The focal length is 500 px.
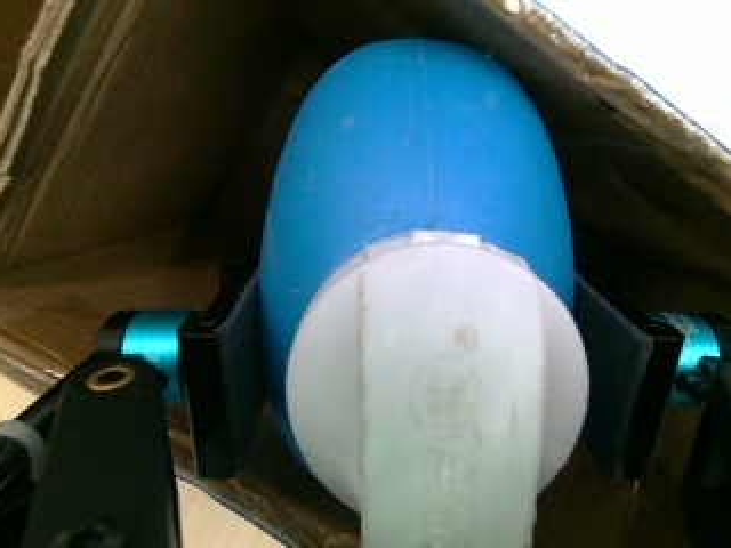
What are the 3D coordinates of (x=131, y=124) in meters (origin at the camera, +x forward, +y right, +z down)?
(0.120, -0.057, -0.036)

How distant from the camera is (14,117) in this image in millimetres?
80

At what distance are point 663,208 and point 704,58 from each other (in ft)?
0.550

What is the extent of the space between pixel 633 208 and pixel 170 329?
10.9cm

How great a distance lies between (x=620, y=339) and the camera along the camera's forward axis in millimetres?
80

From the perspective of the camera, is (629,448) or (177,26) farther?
(177,26)

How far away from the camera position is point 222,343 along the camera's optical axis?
7.5 cm

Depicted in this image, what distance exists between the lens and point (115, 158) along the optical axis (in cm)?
12.2

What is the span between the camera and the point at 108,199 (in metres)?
0.131

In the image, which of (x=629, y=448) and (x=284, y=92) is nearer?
(x=629, y=448)

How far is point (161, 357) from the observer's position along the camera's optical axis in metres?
0.078

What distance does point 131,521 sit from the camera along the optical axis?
0.162 feet

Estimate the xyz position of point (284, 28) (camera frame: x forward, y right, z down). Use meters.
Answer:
(0.186, -0.031, -0.093)

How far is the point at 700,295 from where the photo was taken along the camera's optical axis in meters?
0.129

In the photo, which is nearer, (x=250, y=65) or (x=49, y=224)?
(x=49, y=224)

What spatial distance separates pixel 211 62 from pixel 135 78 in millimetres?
36

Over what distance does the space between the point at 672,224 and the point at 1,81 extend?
0.807ft

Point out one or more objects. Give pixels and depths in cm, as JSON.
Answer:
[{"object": "white cap", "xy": [439, 366], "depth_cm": 5.6}]
